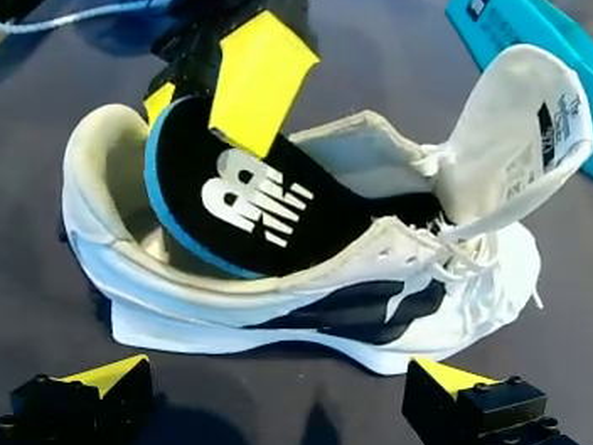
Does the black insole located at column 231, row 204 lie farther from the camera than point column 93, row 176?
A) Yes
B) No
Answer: A)
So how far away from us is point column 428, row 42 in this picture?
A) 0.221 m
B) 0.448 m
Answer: B)
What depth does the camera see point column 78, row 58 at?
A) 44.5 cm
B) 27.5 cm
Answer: B)
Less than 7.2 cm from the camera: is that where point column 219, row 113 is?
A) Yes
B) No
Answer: B)
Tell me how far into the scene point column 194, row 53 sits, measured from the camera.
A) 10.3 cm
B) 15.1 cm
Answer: B)
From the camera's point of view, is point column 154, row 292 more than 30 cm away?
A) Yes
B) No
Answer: B)
